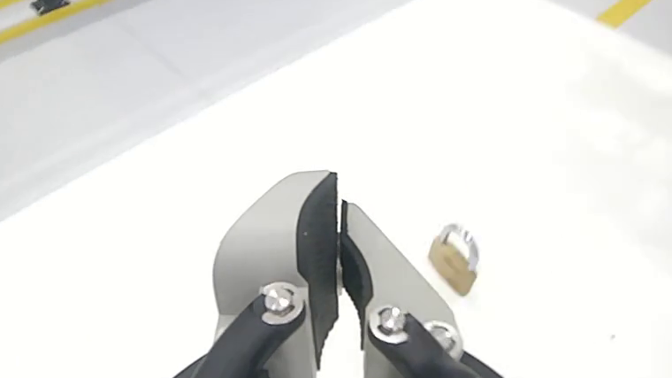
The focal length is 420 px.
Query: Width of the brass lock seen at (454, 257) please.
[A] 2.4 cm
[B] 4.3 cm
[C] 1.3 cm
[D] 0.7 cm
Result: [B]
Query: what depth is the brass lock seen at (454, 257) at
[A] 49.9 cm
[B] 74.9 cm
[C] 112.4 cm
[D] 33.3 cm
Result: [D]
